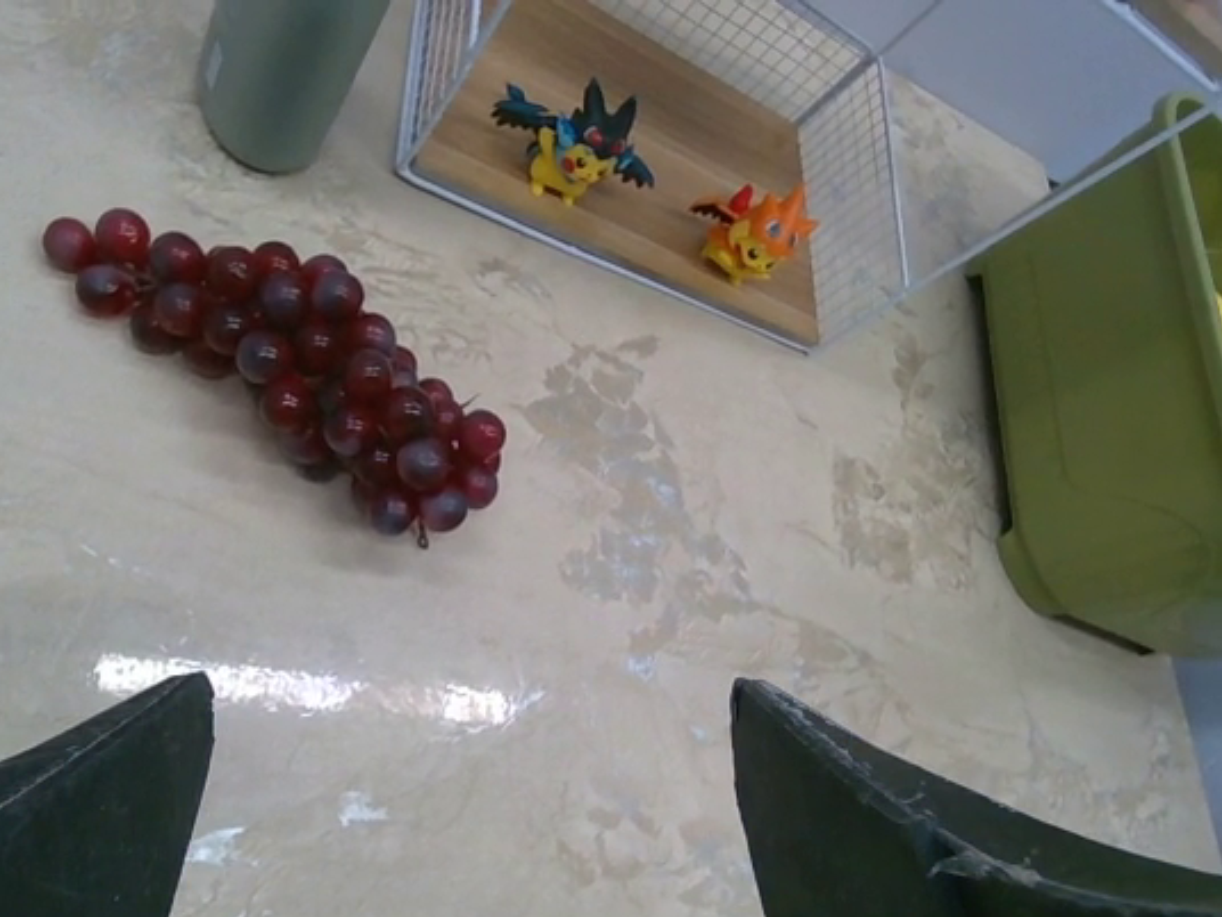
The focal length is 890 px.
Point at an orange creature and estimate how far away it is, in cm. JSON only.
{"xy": [753, 238], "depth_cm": 50.1}
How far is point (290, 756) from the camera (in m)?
0.347
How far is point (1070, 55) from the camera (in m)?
0.765
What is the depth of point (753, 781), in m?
0.134
